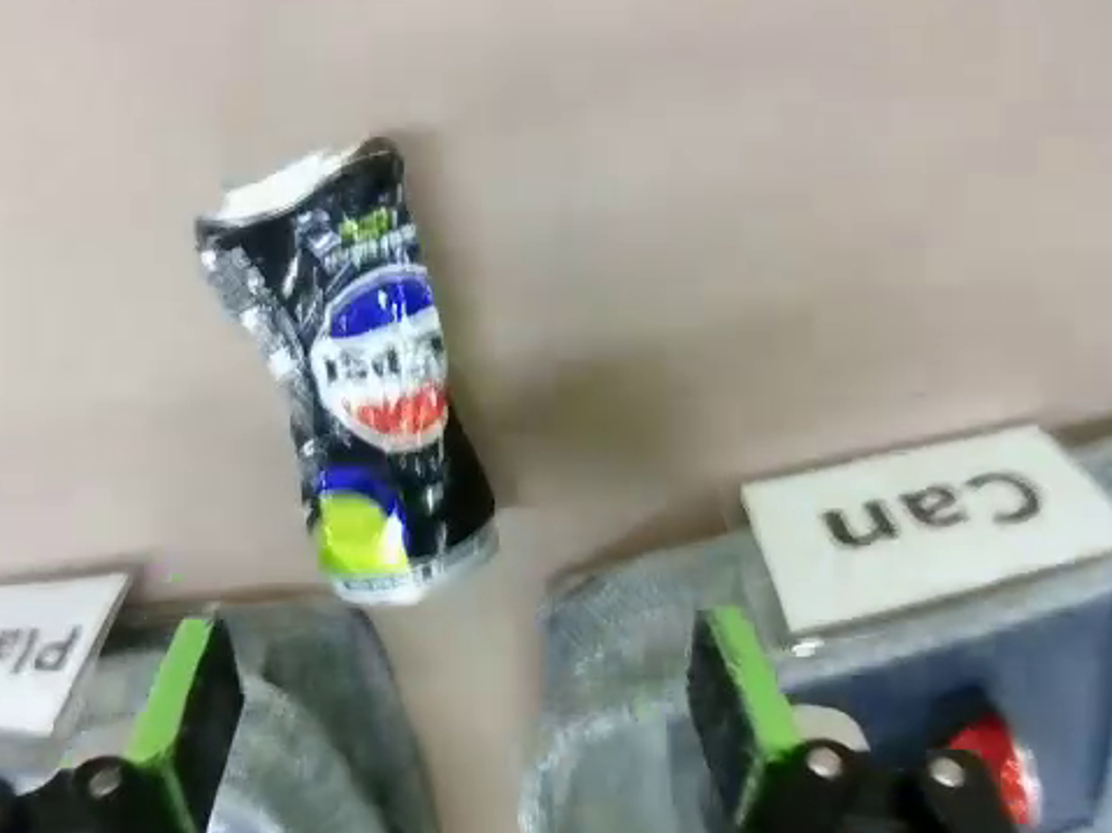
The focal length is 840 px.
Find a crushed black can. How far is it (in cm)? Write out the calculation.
Location: (312, 256)
Edge pixels: (289, 165), (407, 602)
Apparent size = √((407 - 289)² + (602 - 165)²) = 453 px
Actual size ≈ 12.6 cm
Depth = focal length · actual size / apparent size = 840 · 12.6 / 453 = 23.4 cm
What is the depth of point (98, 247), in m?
0.278
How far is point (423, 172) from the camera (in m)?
0.254
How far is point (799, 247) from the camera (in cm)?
24.2
